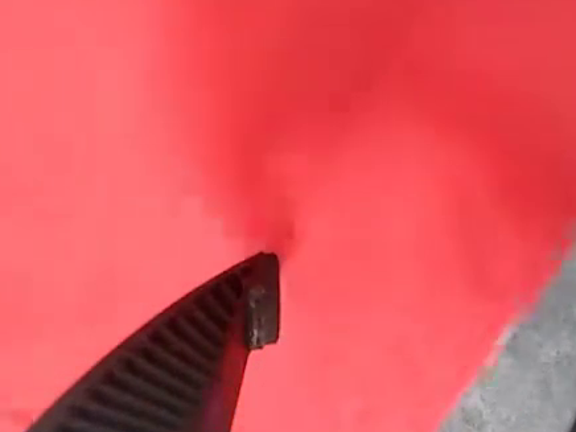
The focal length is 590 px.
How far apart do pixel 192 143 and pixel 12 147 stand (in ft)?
0.144

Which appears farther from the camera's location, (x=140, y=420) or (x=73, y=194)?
(x=73, y=194)

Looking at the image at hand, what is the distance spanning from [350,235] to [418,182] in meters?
0.022

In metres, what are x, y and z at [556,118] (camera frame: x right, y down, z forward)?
(0.060, -0.022, 0.129)

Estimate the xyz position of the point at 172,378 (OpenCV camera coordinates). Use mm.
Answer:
(-18, 25, 96)

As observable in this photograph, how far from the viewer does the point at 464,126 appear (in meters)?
0.126

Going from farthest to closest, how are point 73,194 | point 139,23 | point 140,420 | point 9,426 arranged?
point 9,426, point 73,194, point 139,23, point 140,420

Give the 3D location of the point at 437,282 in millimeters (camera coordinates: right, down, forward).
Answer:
(38, 17, 152)

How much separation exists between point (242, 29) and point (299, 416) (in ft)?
0.366

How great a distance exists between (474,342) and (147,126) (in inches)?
4.01

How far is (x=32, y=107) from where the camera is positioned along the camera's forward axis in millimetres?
143

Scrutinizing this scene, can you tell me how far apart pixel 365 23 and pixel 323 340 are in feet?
0.279

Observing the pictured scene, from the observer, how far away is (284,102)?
136 mm

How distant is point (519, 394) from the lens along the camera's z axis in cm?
16.7

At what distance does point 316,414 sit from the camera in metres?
0.177

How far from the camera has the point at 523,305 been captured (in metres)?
0.154

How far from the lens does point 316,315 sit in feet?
0.528

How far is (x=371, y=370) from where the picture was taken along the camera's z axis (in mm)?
167

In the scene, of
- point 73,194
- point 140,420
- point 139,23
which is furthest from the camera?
point 73,194

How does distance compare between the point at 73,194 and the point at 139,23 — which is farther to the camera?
the point at 73,194

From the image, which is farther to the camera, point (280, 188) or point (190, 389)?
point (280, 188)

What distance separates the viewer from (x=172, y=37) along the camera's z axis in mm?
132

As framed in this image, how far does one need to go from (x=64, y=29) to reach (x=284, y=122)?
5.3 centimetres
